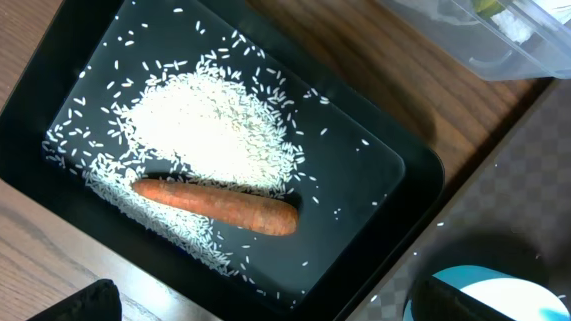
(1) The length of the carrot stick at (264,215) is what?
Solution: 12.6 centimeters
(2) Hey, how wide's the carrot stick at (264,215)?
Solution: 2.1 centimeters
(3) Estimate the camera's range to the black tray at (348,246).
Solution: 26.9 centimeters
